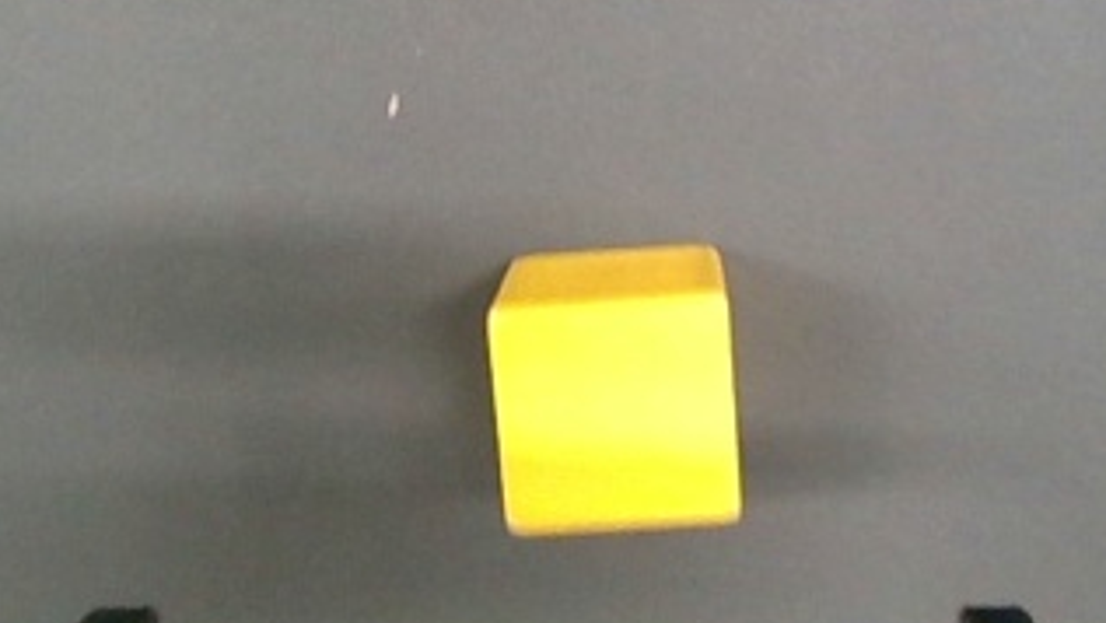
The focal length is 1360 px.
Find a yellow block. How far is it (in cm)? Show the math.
Location: (607, 344)
Edges: (496, 399), (733, 382)
Size in the image = sqrt((733 - 496)^2 + (399 - 382)^2) = 238 px
Actual size ≈ 4.7 cm
Distance from the camera = focal length * actual size / size in the image = 1360 * 4.7 / 238 = 26.9 cm
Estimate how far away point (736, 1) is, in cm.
31.7
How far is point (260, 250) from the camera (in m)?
0.327
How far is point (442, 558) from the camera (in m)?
0.337
